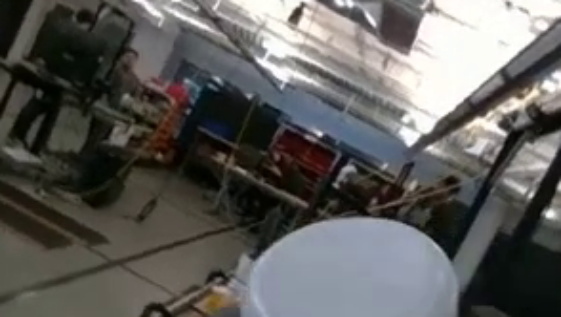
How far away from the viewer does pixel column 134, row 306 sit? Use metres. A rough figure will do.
It's roughly 3.8 m from the lens.

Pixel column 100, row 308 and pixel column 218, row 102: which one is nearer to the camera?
Pixel column 100, row 308.

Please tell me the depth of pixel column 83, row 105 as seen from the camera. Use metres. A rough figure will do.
I'd say 5.5 m.

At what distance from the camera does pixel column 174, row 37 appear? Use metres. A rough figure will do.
Its depth is about 5.9 m.

